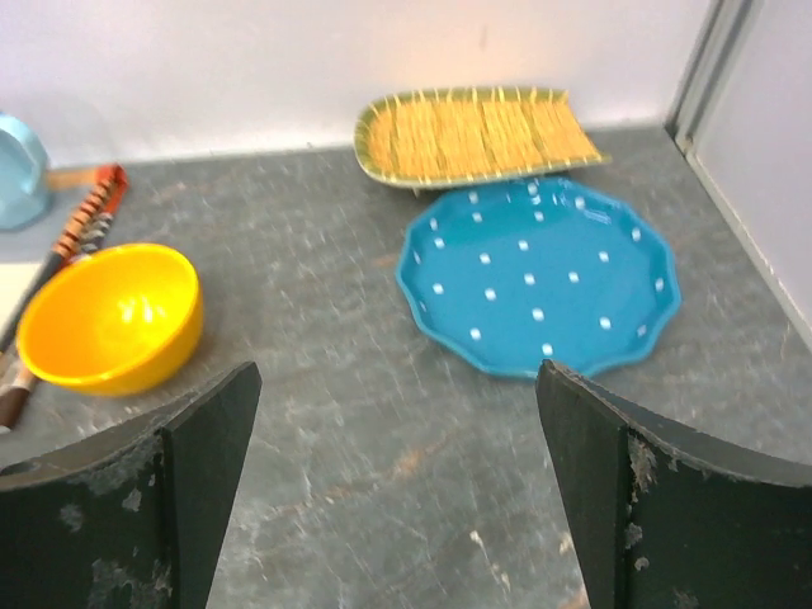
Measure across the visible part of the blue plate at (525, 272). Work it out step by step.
True span ≈ 19.4 cm
Opposite edges: (399, 284), (675, 272)
Span in the image = √((675 - 399)² + (284 - 272)²) = 276 px
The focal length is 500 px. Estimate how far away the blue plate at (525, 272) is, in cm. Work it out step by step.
Distance from the camera = focal length · true span / span in the image = 500 · 19.4 / 276 = 35.1 cm
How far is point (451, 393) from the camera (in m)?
0.33
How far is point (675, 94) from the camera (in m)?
0.51
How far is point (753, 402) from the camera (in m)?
0.31
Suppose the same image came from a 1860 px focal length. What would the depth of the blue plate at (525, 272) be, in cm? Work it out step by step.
Distance from the camera = focal length · true span / span in the image = 1860 · 19.4 / 276 = 130.7 cm
